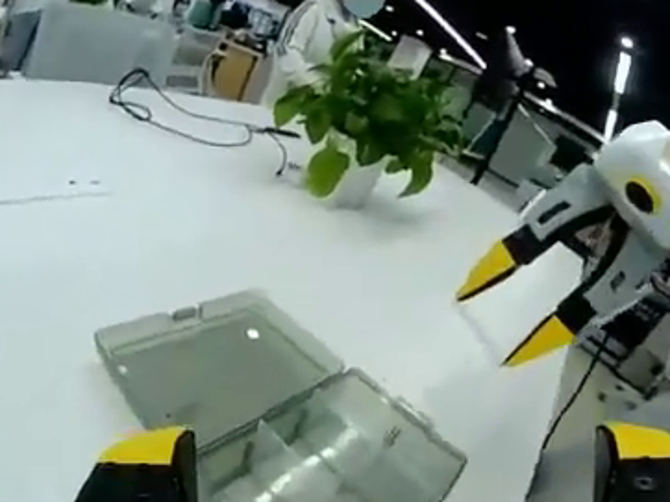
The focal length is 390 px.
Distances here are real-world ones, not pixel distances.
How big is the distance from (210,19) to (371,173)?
139.55 inches

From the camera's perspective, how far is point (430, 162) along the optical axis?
0.671 meters

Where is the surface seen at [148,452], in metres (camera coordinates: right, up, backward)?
(-0.050, -0.051, -0.083)

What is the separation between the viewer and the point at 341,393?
0.959 feet

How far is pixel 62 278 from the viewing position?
293 mm

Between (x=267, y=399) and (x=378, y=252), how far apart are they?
15.64 inches

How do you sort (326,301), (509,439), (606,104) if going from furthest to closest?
(606,104), (326,301), (509,439)

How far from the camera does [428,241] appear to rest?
0.778 m

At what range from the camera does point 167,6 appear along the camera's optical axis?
316.1 cm

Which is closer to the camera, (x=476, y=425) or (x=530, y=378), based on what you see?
(x=476, y=425)

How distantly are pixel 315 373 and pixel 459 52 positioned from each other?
233.45 inches

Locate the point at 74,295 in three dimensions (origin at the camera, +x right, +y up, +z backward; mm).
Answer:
(-230, -36, -286)

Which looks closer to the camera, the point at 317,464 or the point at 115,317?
the point at 317,464

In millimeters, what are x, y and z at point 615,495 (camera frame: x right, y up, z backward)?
(62, -57, -58)

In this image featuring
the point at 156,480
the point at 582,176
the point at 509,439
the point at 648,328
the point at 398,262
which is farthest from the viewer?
the point at 648,328

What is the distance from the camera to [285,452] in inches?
7.97

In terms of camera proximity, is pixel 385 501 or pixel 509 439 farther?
pixel 509 439

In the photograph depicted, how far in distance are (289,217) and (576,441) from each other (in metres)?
0.499

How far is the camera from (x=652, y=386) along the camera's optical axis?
202.9cm

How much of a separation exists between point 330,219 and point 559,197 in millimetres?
463

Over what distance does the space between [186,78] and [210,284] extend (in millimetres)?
2844

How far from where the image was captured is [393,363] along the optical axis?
39.2cm

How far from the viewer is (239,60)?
13.729 feet
